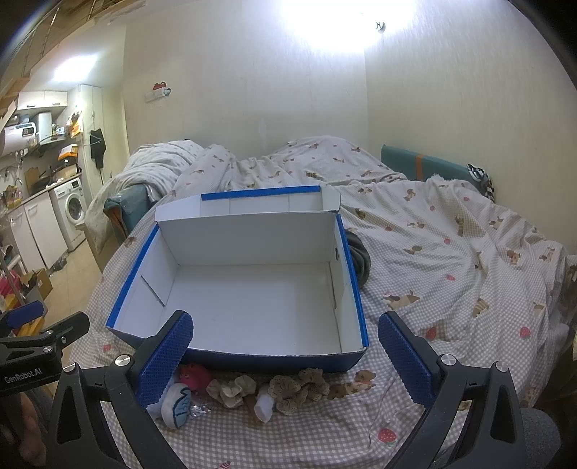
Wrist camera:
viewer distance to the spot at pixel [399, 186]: 85.6 cm
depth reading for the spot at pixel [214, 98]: 139.9 cm
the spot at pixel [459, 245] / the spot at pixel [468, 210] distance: 17.2 cm
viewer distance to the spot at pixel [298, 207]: 59.2 cm
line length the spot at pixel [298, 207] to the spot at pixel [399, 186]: 55.5 cm
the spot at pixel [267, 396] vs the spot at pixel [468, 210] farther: the spot at pixel [468, 210]
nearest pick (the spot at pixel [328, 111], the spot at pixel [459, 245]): the spot at pixel [459, 245]
